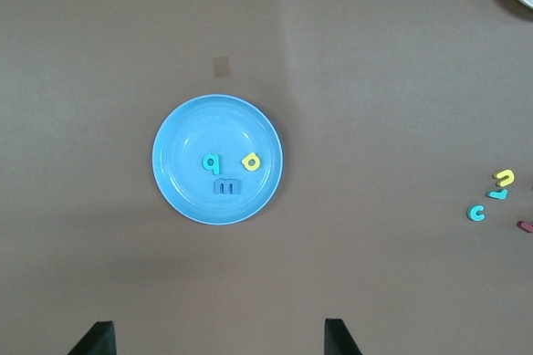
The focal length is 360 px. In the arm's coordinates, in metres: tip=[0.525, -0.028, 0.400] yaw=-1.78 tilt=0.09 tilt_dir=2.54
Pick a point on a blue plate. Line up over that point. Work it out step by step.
Blue plate: pixel (217, 161)
Going straight down, the gripper lands at: (245, 189)
Error right in the image: about -0.042 m
Error up in the image: about 0.045 m
Image right, in the arm's axes = (cos(yaw), sin(yaw)) = (cos(-1.78), sin(-1.78)) = (-0.208, -0.978)
Image up, in the arm's axes = (-sin(yaw), cos(yaw)) = (0.978, -0.208)
Move = error right * image right + error up * image up = -0.042 * (-0.208, -0.978) + 0.045 * (0.978, -0.208) = (0.053, 0.032) m
Goal = tip + move = (0.525, -0.028) + (0.053, 0.032) = (0.578, 0.004) m
Distance to move = sqrt(0.053^2 + 0.032^2) = 0.062 m
Lined up to begin with (within 0.02 m)? 0.062 >= 0.02, so no
